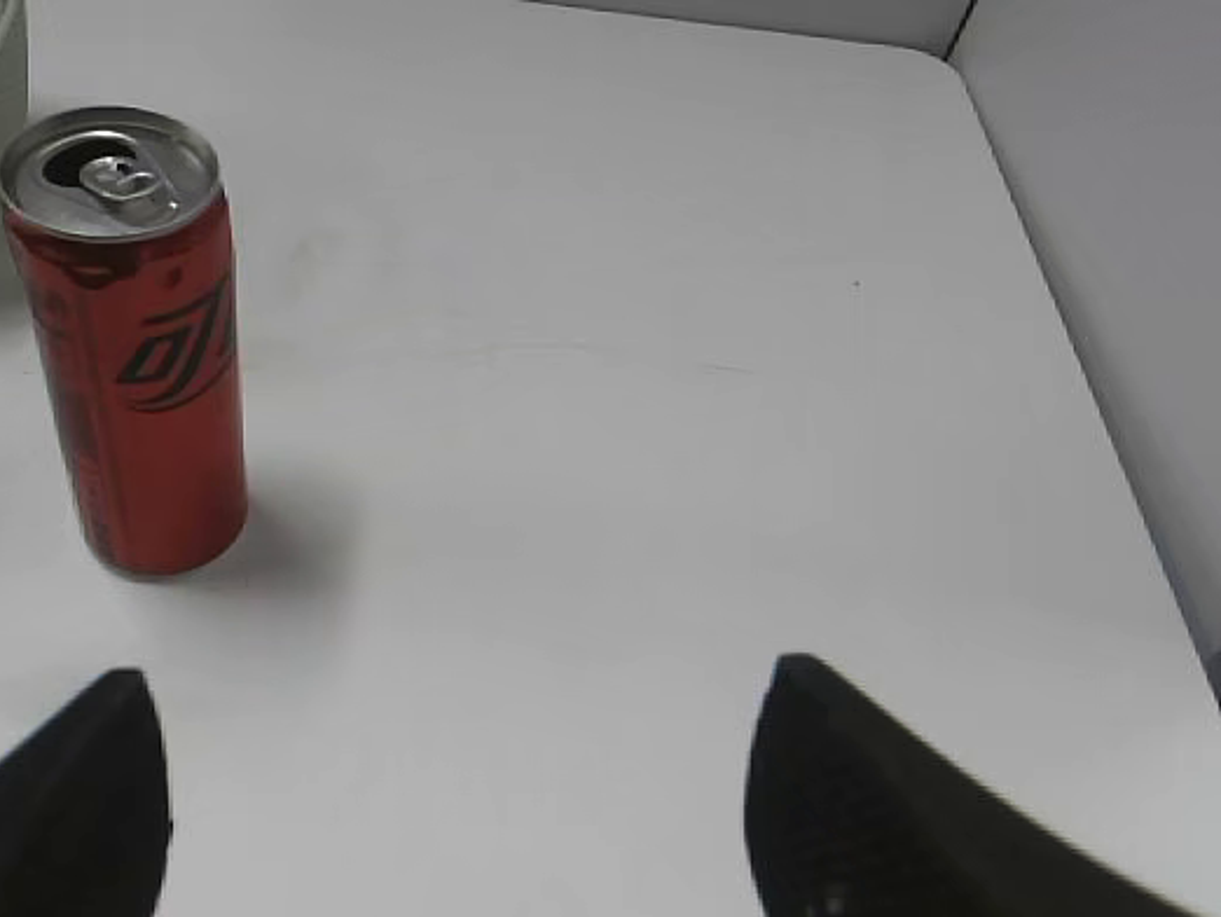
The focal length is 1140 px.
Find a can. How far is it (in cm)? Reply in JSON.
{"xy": [115, 204], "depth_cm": 27.9}
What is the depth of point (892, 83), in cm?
60.8
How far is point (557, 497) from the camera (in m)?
0.412
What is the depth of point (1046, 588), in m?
0.404
